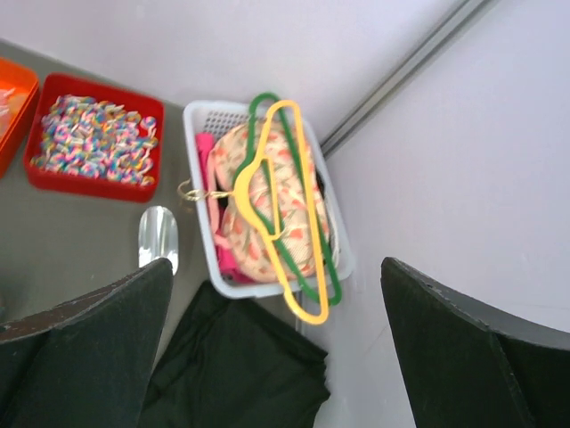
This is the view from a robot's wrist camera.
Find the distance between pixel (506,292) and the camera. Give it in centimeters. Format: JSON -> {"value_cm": 37.0}
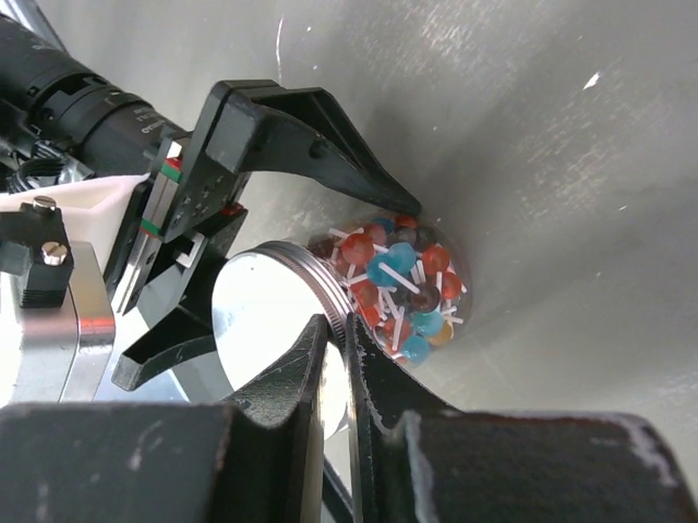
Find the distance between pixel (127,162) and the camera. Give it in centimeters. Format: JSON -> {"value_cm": 16.8}
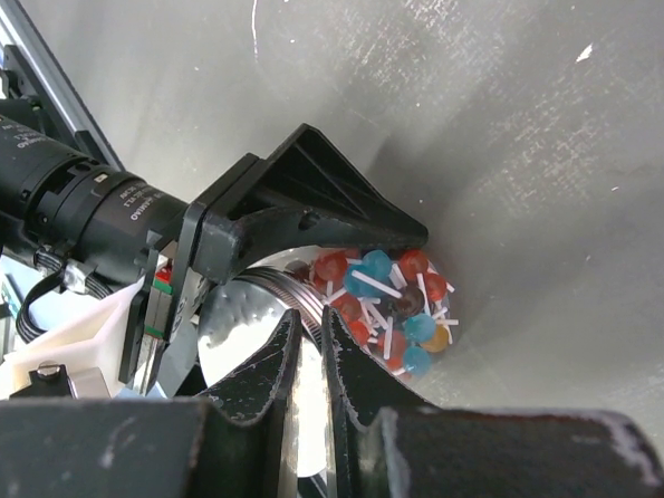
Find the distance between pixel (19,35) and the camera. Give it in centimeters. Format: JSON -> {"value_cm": 46.8}
